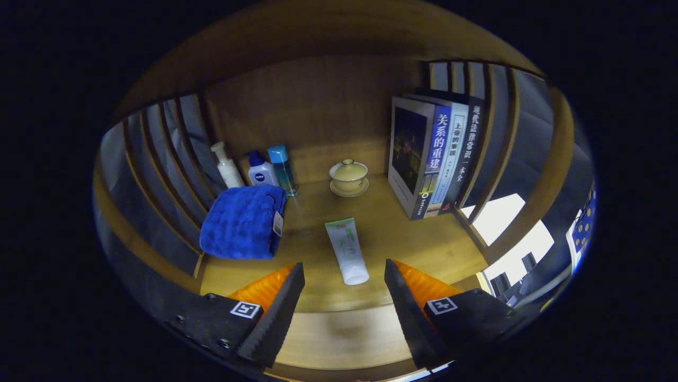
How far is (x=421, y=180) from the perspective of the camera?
0.252 metres

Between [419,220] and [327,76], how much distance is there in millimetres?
376

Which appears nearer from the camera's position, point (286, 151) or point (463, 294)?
point (463, 294)

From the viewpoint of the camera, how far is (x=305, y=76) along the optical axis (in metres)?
0.252

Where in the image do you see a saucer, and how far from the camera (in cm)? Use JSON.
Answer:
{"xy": [353, 194], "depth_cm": 39.5}

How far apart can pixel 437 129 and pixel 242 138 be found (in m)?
0.386

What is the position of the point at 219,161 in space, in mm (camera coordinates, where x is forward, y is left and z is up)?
(317, 285, 96)

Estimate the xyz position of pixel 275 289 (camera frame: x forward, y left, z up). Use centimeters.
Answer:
(9.5, 4.6, -7.1)

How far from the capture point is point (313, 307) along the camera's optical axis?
0.658ft

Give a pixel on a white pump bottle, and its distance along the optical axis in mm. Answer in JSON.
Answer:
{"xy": [226, 166], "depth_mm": 332}

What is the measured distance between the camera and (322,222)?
34.0 centimetres

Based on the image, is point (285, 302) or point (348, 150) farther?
point (348, 150)

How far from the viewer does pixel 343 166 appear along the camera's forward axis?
37.4 centimetres

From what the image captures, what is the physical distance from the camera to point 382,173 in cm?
46.0

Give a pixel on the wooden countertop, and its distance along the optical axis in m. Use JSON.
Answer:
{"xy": [412, 239], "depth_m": 0.286}

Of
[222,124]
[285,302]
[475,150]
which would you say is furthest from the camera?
[222,124]

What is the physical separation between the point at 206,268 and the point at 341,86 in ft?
1.653

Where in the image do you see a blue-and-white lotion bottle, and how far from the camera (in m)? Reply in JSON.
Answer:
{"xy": [261, 170], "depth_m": 0.354}

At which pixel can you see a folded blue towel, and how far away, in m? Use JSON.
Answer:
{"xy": [243, 222], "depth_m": 0.274}

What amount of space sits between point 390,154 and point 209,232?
42.7cm

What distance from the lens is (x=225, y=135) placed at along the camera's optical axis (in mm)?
310

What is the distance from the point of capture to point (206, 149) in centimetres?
26.4
